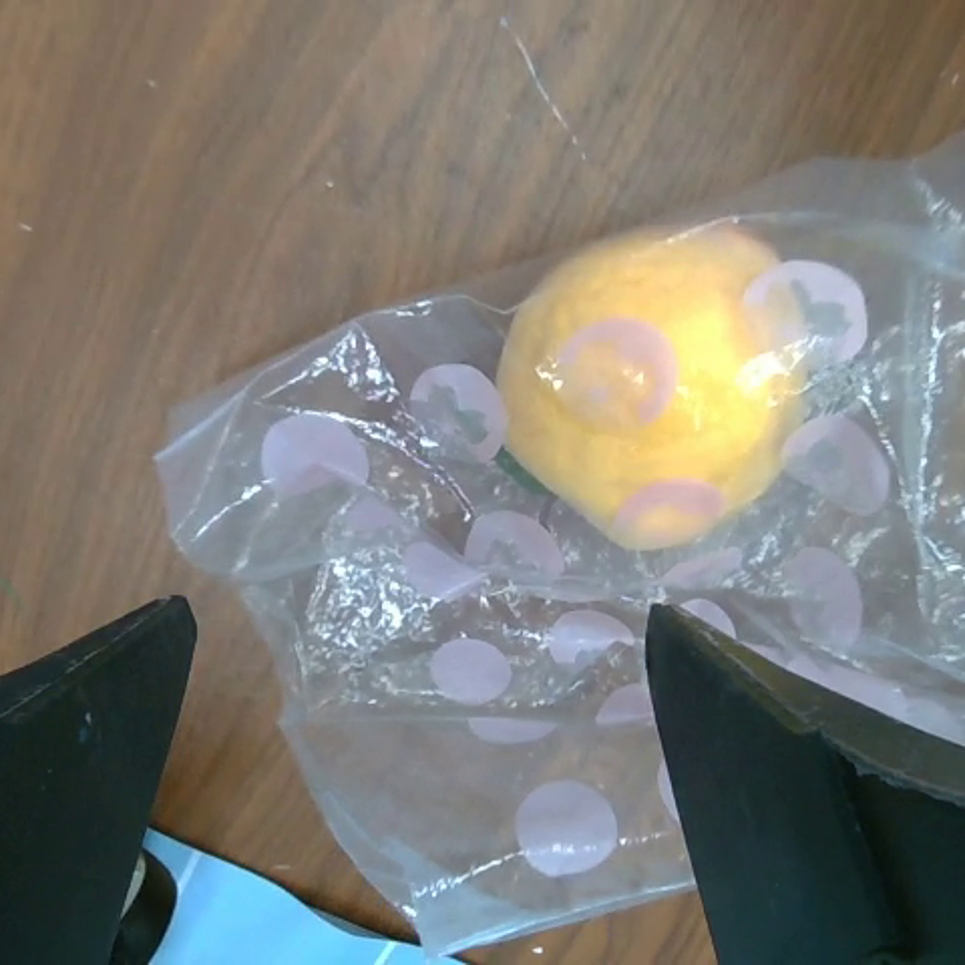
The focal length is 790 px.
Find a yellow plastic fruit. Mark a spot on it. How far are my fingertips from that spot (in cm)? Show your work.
Where the fingertips would meet: pixel (415, 618), depth ~ 14.8 cm
Yellow plastic fruit: pixel (650, 391), depth ~ 17.5 cm
Forward = object depth - fingertip depth = 17.5 - 14.8 = 2.7 cm
Right of the fingertips ~ 5.1 cm
Down from the fingertips ~ -4.6 cm
Total distance = sqrt(forward**2 + right**2 + down**2) = sqrt(2.7**2 + 5.1**2 + (-4.6)**2) = 7.4 cm
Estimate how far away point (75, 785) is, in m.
0.102
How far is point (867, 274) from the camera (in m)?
0.235
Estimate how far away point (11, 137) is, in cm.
23.0
